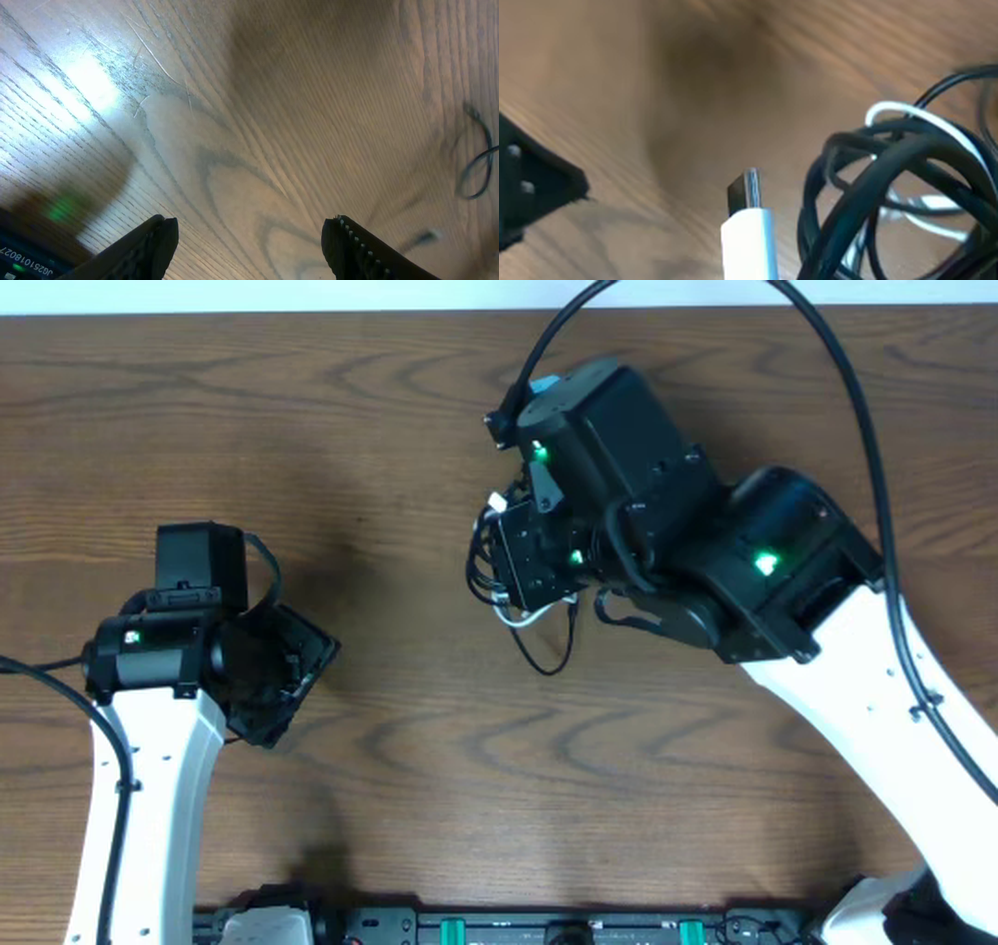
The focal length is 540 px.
**Question:** How far apart are the surface at [723, 9] and the surface at [725, 211] in real space, point to point (cm)? Digits only.
**Answer:** 18.5

**Question:** Measure the surface at [728, 147] to the surface at [827, 103], straight line. (Unit: cm) Digits only.
**Answer:** 9.3

**Question:** Range to the surface at [723, 9] (cm)? Digits only.
**Answer:** 49.8

**Question:** Checking: how far is the surface at [725, 211] from my camera right now (cm)? Digits only.
**Answer:** 45.7

